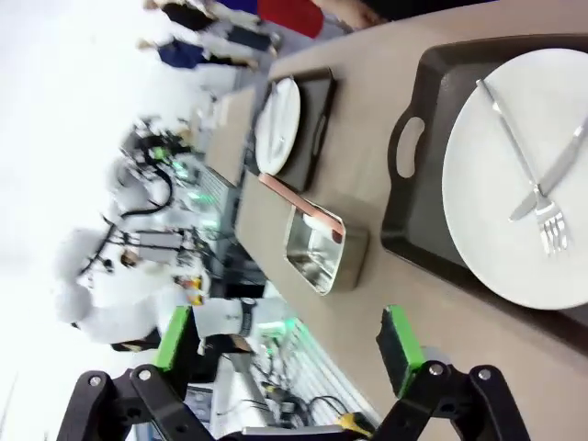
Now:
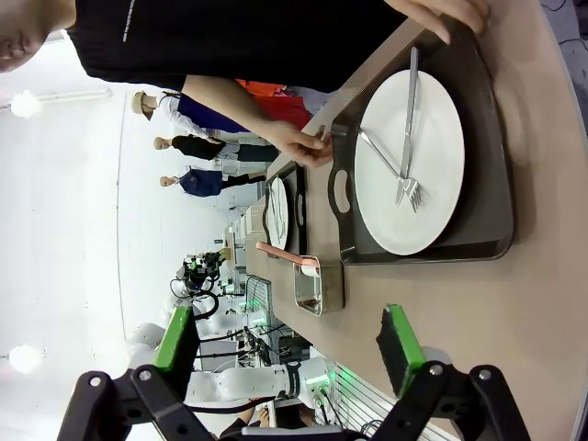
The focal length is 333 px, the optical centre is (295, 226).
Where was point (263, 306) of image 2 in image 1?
[217, 207]
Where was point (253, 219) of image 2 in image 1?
[230, 111]
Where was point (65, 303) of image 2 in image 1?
[10, 162]
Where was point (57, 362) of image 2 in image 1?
out of view
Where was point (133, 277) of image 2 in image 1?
[85, 142]
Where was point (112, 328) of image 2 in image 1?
[53, 193]
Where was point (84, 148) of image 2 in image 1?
out of view
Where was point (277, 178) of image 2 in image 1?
[289, 80]
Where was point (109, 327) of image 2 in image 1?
[50, 192]
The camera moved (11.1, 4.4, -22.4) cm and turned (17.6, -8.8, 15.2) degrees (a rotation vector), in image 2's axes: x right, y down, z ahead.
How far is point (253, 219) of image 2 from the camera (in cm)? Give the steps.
Same point in image 1: (230, 111)
Lens distortion: too large to triangulate
Depth ≈ 230.7 cm
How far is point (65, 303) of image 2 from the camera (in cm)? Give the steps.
Same point in image 1: (10, 162)
Lens distortion: too large to triangulate
Depth ≈ 385.3 cm
